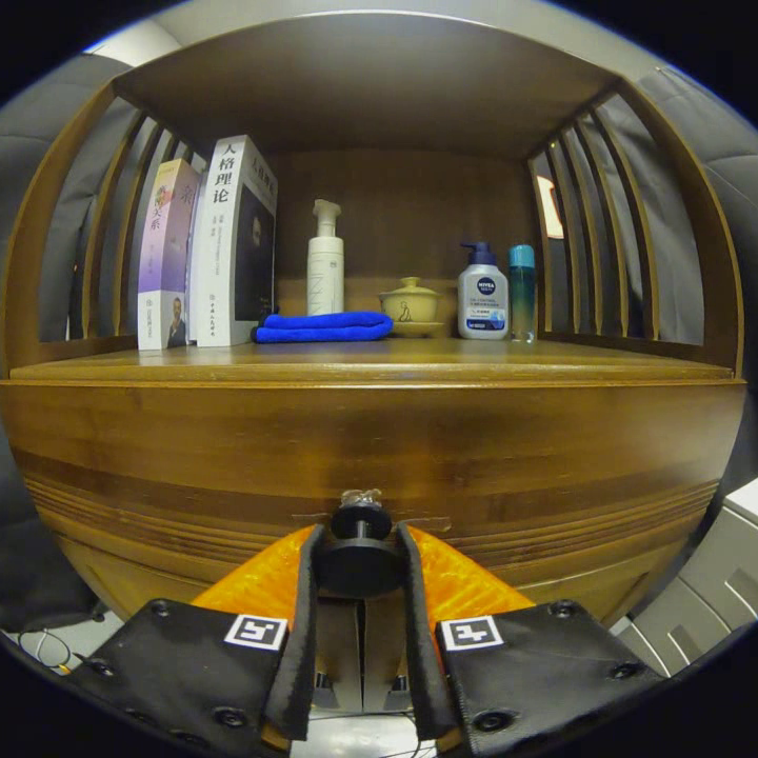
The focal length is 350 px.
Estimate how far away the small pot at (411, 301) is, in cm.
41.8
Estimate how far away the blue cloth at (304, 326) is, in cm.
35.0
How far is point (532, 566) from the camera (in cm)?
15.5
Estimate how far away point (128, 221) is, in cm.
26.3
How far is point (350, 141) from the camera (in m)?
0.40
